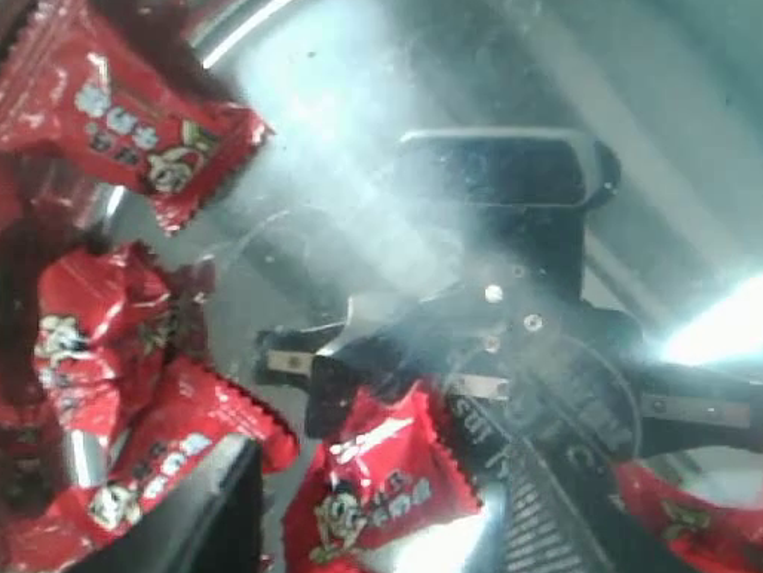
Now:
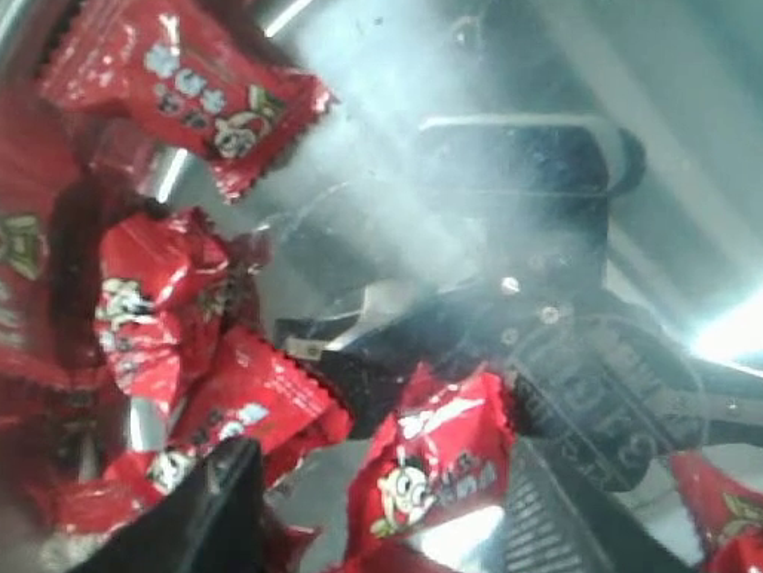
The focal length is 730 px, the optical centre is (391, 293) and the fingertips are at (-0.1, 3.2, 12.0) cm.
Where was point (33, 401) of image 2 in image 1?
out of view
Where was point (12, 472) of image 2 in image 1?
out of view
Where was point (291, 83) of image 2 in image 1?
[225, 118]
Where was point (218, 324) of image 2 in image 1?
[161, 355]
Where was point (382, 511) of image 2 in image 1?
[317, 537]
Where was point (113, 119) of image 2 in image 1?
[48, 157]
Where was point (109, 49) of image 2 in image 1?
[39, 92]
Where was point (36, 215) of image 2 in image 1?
out of view
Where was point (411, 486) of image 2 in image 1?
[344, 510]
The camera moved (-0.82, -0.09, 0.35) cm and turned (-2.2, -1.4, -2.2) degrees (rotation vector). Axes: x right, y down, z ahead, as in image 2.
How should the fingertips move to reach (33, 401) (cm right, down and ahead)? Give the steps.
In image 1: out of view, so can't triangulate
Depth: about 14.6 cm
Right of the camera = (x - centre x) * depth / focal length = (33 - 391) * 14.6 / 730 = -7.2 cm
Down from the camera = (y - centre y) * depth / focal length = (401 - 293) * 14.6 / 730 = 2.2 cm
Offset = (right, down, depth) - fingertips = (-7.2, 2.2, 14.6) - (-0.1, 3.2, 12.0) = (-7.1, -1.0, 2.6) cm
Between the fingers? no
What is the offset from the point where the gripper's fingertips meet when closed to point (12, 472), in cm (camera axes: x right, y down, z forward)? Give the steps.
In image 1: out of view, so can't triangulate
Depth: about 14.5 cm
Right of the camera = (x - centre x) * depth / focal length = (12 - 391) * 14.5 / 730 = -7.5 cm
Down from the camera = (y - centre y) * depth / focal length = (472 - 293) * 14.5 / 730 = 3.6 cm
Offset = (right, down, depth) - fingertips = (-7.5, 3.6, 14.5) - (-0.1, 3.2, 12.0) = (-7.4, 0.4, 2.5) cm
Between the fingers? no
